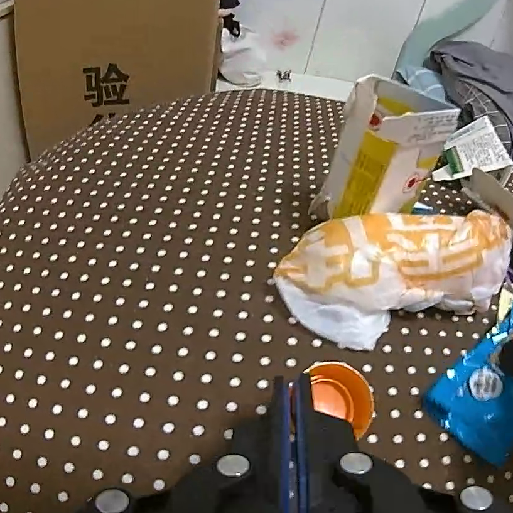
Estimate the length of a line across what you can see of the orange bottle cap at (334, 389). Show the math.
Physical size ≈ 3.0 cm
Endpoints: (306, 370), (374, 416)
Apparent size = sqrt((374 - 306)^2 + (416 - 370)^2) = 82 px
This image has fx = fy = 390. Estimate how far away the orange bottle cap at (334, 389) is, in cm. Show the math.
Distance = focal length * physical size / apparent size = 390 * 3.0 / 82 = 14.3 cm
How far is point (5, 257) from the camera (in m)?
0.173
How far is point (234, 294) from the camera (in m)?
0.190
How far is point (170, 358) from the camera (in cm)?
16.0
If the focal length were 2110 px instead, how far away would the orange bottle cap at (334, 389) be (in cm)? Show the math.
Distance = focal length * physical size / apparent size = 2110 * 3.0 / 82 = 77.2 cm
